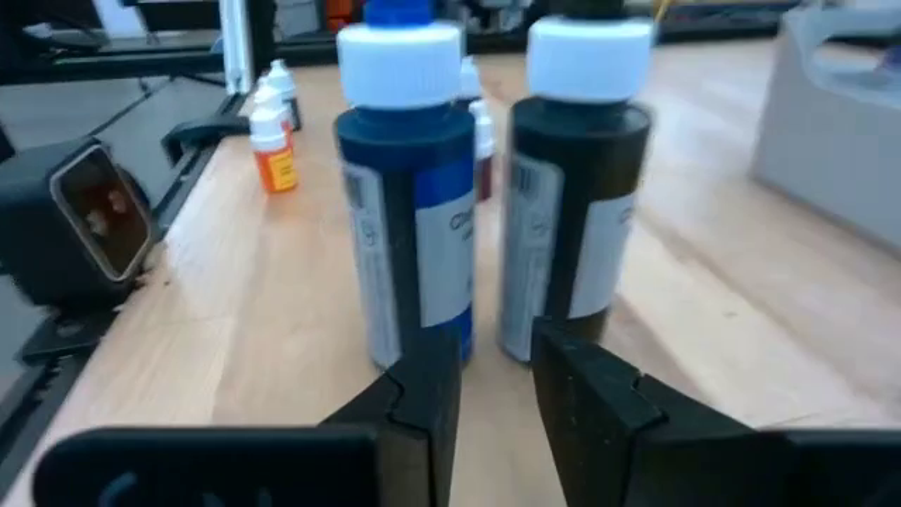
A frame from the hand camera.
Question: So in this frame, is the gripper off to the left or the right of the dark bottle seen at (580, 128)?
Answer: Left

Question: When the dark bottle seen at (580, 128) is moved to the blue bottle seen at (404, 131), does it go right or left in the photo?
Answer: Left

Question: Need to move the gripper away from the white cap seen at (589, 55) — which way sideways should it go?
Answer: Left

